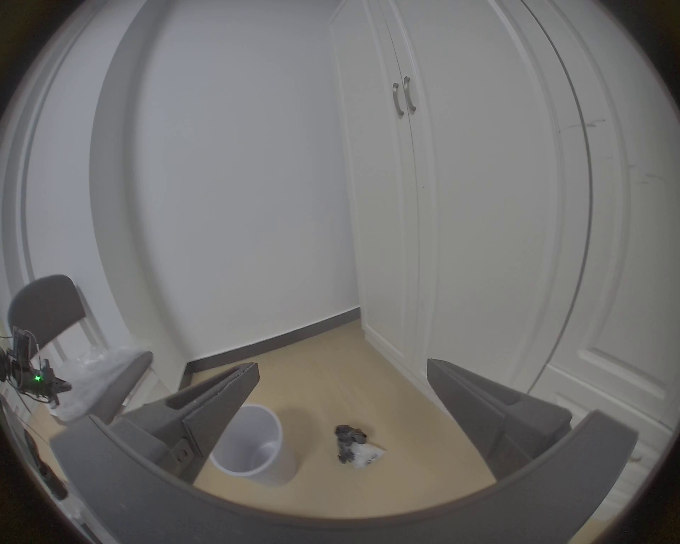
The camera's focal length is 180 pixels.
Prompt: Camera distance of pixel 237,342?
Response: about 92.3cm

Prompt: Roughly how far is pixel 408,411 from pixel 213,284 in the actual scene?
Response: about 105.6cm

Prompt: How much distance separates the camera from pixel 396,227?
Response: about 57.4cm

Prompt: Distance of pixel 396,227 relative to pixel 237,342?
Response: about 101.0cm

